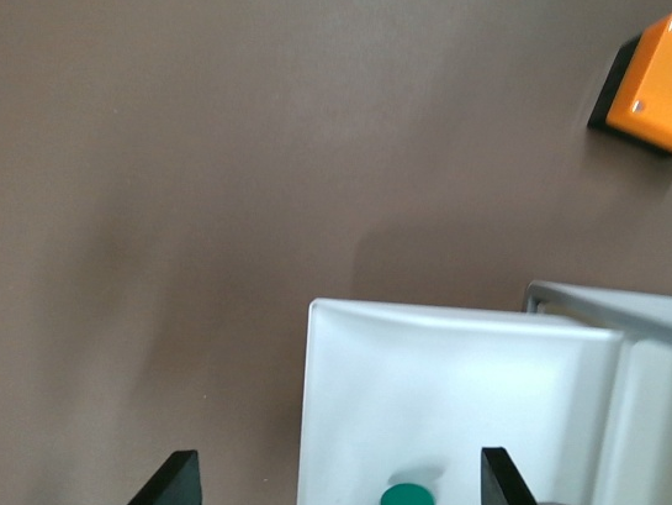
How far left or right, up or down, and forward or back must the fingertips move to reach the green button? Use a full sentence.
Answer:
The three-part move needed to put the fingertips on the green button is 3.9 centimetres right, 11.5 centimetres down and 16.0 centimetres forward.
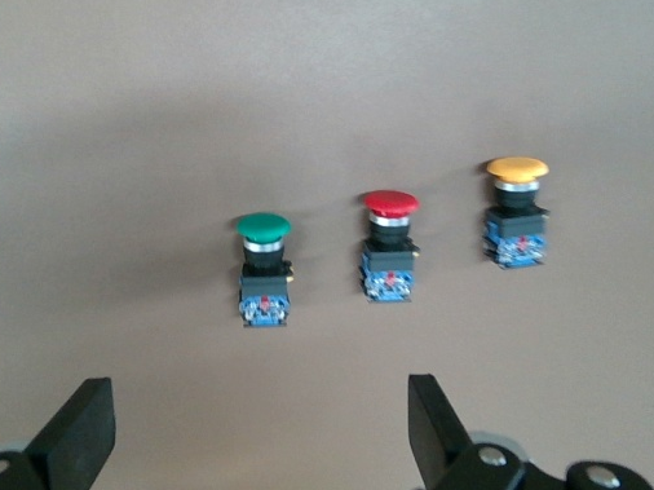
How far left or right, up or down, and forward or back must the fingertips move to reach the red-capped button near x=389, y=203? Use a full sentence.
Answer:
The three-part move needed to put the fingertips on the red-capped button near x=389, y=203 is 8.0 centimetres right, 3.7 centimetres up and 19.1 centimetres forward.
